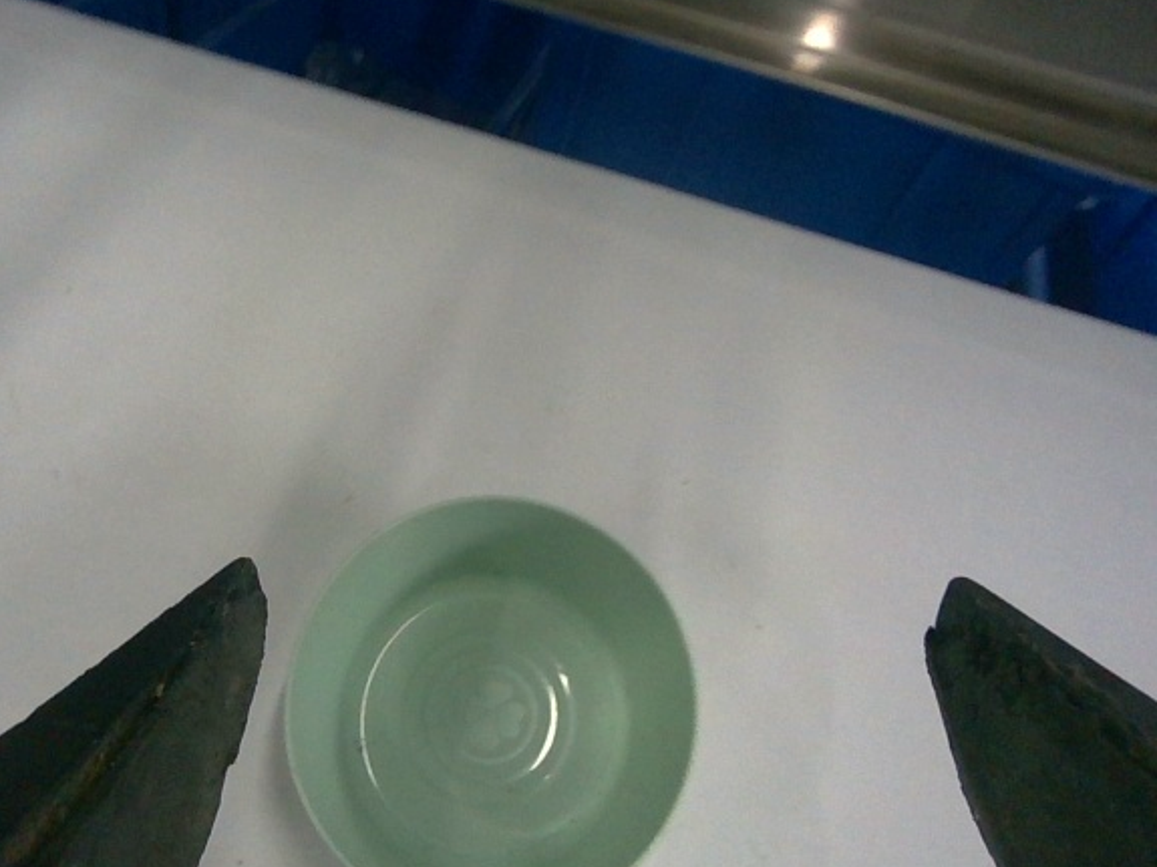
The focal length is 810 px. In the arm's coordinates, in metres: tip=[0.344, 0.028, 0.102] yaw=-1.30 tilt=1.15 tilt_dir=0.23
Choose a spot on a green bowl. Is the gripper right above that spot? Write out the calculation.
Green bowl: pixel (493, 703)
Where the gripper would land: (499, 831)
Error right in the image ≈ -0.004 m
Error up in the image ≈ 0.039 m
Image right, in the arm's axes = (cos(yaw), sin(yaw)) = (cos(-1.30), sin(-1.30)) = (0.267, -0.964)
Image up, in the arm's axes = (-sin(yaw), cos(yaw)) = (0.964, 0.267)
Move = error right × image right + error up × image up = -0.004 × (0.267, -0.964) + 0.039 × (0.964, 0.267) = (0.037, 0.014) m
Goal = tip + move = (0.344, 0.028) + (0.037, 0.014) = (0.381, 0.042) m
Length of the move = √(0.037² + 0.014²) = 0.040 m
Lined up (within 0.02 m)? 0.040 ≥ 0.02, so no
